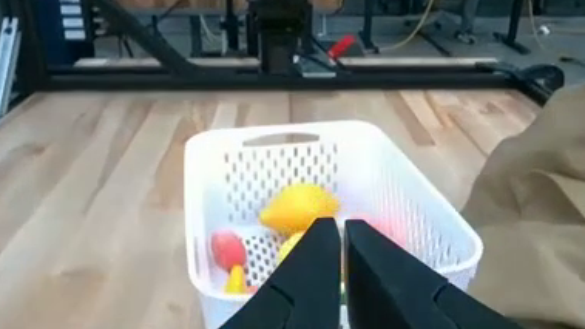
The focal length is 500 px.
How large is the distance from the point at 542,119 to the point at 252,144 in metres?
0.240

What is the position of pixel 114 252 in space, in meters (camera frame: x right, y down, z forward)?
(-0.137, 0.068, 0.392)

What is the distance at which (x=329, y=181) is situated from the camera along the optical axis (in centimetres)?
41.0

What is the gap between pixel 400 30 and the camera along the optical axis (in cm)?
481.4

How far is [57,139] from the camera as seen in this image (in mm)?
583

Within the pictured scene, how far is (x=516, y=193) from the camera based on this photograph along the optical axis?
16.02 inches

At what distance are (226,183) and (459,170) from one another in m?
0.256

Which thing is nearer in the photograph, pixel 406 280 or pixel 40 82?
pixel 406 280

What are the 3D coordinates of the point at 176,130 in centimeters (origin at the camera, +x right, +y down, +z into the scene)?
(-13.9, -4.1, 60.8)

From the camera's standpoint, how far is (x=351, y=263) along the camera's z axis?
9.3 cm

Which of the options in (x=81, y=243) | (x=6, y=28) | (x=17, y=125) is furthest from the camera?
(x=6, y=28)

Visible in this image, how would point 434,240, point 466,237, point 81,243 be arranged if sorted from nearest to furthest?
point 466,237 < point 434,240 < point 81,243

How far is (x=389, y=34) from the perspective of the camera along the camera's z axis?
4789mm

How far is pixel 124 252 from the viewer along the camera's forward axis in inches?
15.41

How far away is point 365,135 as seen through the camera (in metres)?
0.394

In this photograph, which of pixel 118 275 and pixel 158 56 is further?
pixel 158 56

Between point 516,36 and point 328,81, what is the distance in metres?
4.777

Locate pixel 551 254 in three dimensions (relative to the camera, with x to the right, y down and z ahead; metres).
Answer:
(0.166, 0.057, 0.315)

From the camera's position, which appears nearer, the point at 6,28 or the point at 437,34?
the point at 6,28

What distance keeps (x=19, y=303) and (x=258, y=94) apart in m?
0.454

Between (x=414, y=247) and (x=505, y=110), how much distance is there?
0.435 m

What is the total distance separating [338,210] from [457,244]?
14.0 cm

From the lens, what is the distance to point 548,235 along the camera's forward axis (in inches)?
13.02
